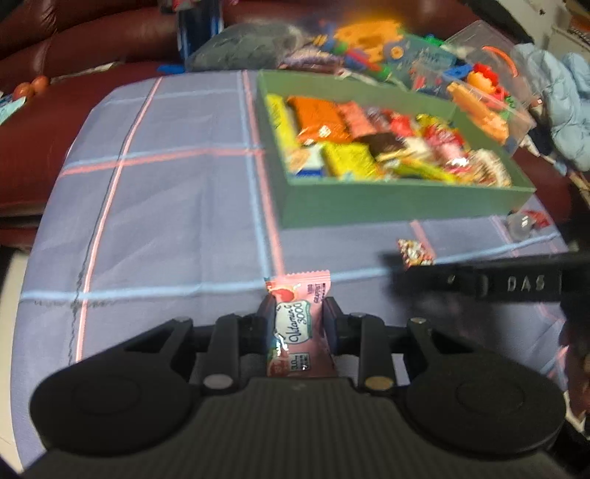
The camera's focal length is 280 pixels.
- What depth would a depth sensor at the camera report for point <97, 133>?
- 29.4 centimetres
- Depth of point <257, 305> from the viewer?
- 19.7 centimetres
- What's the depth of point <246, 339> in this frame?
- 9.7 centimetres
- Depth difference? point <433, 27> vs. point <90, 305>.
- 57.1 centimetres
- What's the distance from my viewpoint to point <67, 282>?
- 17.0 centimetres
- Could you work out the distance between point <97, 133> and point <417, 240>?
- 43.7 centimetres
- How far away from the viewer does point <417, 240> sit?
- 26.4 centimetres
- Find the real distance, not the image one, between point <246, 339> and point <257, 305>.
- 10.1 centimetres
